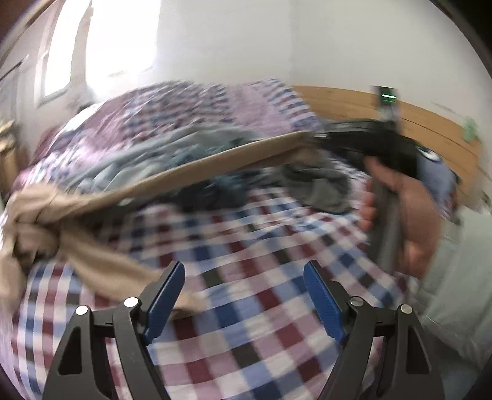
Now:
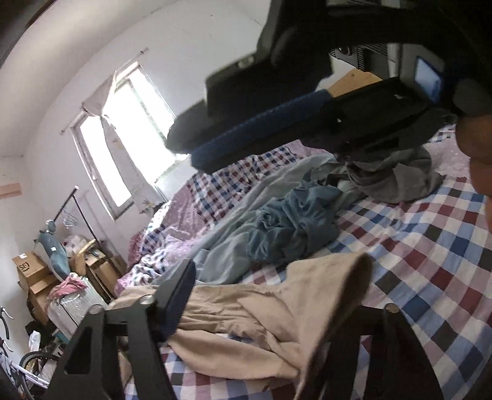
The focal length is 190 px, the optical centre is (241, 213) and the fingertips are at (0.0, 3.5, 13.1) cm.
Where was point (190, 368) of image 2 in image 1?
[88, 287]
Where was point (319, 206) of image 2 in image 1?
[240, 173]
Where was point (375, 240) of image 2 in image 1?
[277, 222]
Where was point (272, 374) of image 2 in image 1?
[181, 306]
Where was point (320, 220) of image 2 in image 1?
[235, 184]
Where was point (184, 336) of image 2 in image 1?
[87, 251]
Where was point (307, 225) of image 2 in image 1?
[223, 183]
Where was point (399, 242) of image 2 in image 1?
[298, 233]
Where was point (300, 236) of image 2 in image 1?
[214, 189]
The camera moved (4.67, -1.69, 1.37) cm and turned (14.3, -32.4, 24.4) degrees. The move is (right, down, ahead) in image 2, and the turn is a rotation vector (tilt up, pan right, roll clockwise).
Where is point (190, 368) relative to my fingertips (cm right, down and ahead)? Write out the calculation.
Same point in image 1: (88, 287)
Lens distortion: too large to triangulate
Depth ≈ 19.2 cm
Right of the camera ≈ -7.2 cm
Down from the camera ≈ 21.8 cm
From the fingertips = (right, down, depth) − fingertips = (-7.2, 21.8, 19.2) − (0.0, 3.5, 13.1) = (-7.2, 18.3, 6.1) cm
Would the fingertips close on that exact spot? no
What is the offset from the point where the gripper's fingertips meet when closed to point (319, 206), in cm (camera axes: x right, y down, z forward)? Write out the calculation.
Same point in image 1: (240, 173)
Lens distortion: too large to triangulate
Depth ≈ 33.9 cm
Right of the camera ≈ 14.7 cm
Down from the camera ≈ -1.2 cm
From the fingertips = (right, down, depth) − fingertips = (14.7, -1.2, 33.9) − (0.0, 3.5, 13.1) = (14.7, -4.7, 20.8) cm
Would the fingertips close on that exact spot? no
